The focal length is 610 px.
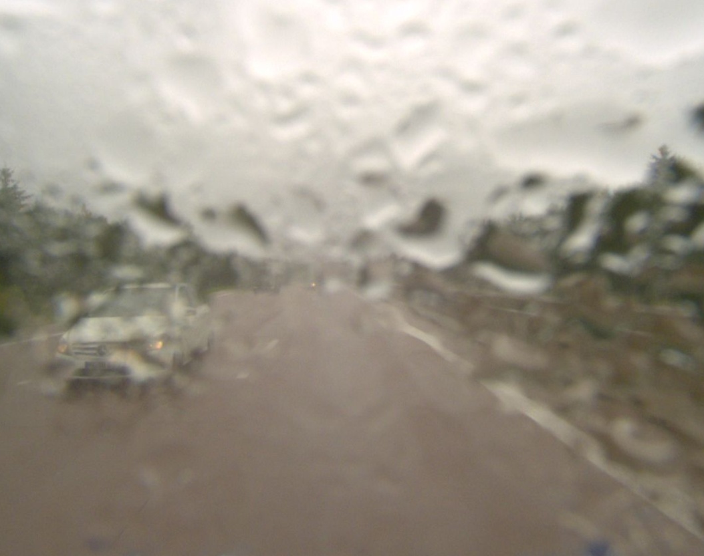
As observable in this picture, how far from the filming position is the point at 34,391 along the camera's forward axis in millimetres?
9390

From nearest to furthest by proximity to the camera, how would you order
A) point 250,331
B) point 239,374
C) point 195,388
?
point 195,388, point 239,374, point 250,331

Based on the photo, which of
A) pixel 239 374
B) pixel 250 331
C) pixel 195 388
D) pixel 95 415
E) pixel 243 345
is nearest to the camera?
pixel 95 415

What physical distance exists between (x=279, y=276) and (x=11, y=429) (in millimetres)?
60486

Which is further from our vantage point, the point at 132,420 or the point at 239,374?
the point at 239,374

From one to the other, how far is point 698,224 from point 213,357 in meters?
74.8

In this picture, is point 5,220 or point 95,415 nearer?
point 95,415

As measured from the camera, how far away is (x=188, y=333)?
33.0 ft

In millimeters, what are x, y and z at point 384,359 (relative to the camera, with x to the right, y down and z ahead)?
(575, 1615, 12071)

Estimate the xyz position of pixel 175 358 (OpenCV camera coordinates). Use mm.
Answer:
(-2743, 1239, 9188)

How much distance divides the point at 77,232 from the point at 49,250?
1026cm

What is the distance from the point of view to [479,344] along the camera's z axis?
1314 centimetres

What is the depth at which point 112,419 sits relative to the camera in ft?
24.4

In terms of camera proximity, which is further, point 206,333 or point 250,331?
point 250,331

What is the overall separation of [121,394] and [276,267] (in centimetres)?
5597

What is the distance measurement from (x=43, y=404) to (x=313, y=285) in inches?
2796

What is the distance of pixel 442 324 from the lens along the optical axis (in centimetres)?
1756

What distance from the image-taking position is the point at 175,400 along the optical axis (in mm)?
8671

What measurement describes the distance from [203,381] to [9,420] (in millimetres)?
3129

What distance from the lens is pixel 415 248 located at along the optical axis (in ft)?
12.5

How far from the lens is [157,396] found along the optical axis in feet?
28.9

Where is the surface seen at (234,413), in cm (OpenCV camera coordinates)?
(-150, 169, 752)

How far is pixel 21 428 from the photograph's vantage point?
23.4ft
